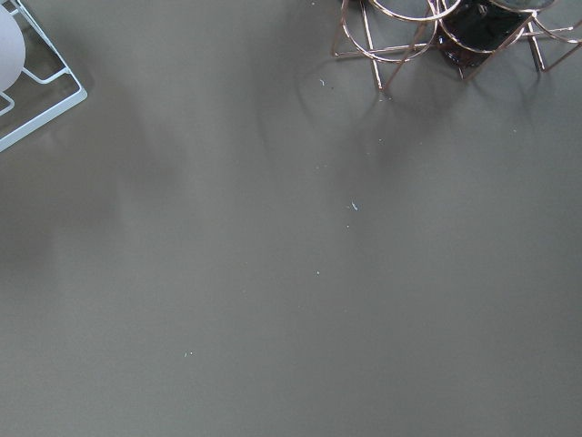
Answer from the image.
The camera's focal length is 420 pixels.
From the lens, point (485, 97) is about 430mm away.
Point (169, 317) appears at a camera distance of 372mm.
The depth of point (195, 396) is 364mm.
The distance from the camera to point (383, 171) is 409mm.
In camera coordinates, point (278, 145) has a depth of 404mm.
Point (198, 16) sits 419mm from the camera.
